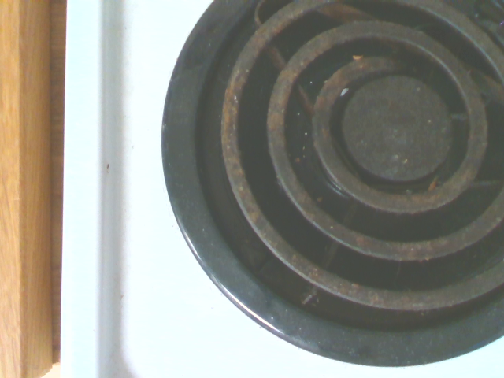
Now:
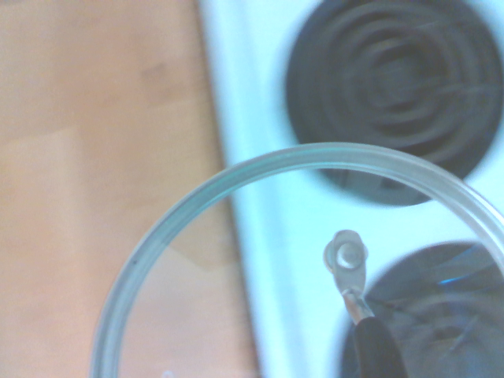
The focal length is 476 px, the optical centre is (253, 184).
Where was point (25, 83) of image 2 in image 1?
out of view
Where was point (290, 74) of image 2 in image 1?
out of view
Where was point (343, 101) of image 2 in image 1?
out of view
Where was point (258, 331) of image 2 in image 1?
out of view
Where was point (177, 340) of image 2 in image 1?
out of view
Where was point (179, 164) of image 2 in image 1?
out of view
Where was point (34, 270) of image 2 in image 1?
out of view
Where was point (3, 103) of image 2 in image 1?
out of view
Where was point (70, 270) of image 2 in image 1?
out of view
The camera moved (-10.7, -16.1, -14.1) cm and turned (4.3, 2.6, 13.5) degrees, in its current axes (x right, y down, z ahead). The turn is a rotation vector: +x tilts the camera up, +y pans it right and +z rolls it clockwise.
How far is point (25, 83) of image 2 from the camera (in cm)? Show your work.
Same point in image 1: out of view, so can't triangulate
Estimated depth ≈ 37.6 cm
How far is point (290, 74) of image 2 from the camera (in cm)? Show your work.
Same point in image 1: out of view, so can't triangulate
Estimated depth ≈ 38.0 cm
